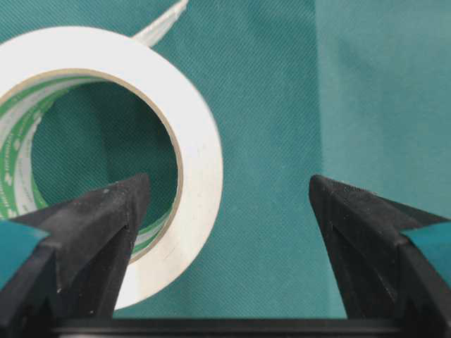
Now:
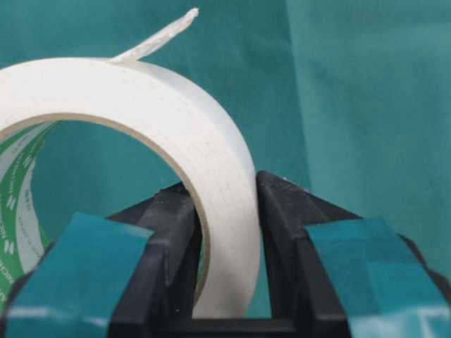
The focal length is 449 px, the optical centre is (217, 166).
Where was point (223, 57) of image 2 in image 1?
[222, 22]
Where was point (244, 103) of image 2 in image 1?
[245, 85]
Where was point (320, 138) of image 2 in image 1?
[342, 141]
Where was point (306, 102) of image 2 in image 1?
[327, 92]
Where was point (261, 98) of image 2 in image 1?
[269, 81]
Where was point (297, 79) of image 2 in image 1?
[317, 60]
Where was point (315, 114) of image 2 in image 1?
[337, 109]
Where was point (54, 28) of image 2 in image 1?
out of view
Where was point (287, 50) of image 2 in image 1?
[308, 21]
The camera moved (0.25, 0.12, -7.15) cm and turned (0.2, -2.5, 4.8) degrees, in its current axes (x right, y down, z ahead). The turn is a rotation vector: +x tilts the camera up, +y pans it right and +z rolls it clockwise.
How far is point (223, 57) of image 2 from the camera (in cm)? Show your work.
Same point in image 1: (222, 22)
Lens distortion: small
Without the rotation = (222, 22) rotated by (-0.2, 2.5, -4.8) degrees = (230, 23)
Parallax in y = 23 - 57 = -34 px
Pixels from centre = 23 - 166 = -143 px
Depth = (focal length · move down - pixels from centre · move ahead) / parallax = (449 · 0.12 - (-143) · (-7.15)) / (-34) = (53.88 - 1022.45) / (-34) = -968.57 / (-34) = 28.5 cm
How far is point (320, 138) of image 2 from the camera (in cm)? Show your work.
Same point in image 1: (342, 141)
Lens distortion: small
Without the rotation = (342, 141) rotated by (-0.2, 2.5, -4.8) degrees = (361, 131)
Parallax in x = 361 - 320 = 41 px
Pixels from centre = 361 - 217 = 144 px
Depth = (focal length · move right - pixels from centre · move ahead) / parallax = (449 · 0.25 - 144 · (-7.15)) / 41 = (112.25 - (-1029.6)) / 41 = 1141.85 / 41 = 27.8 cm
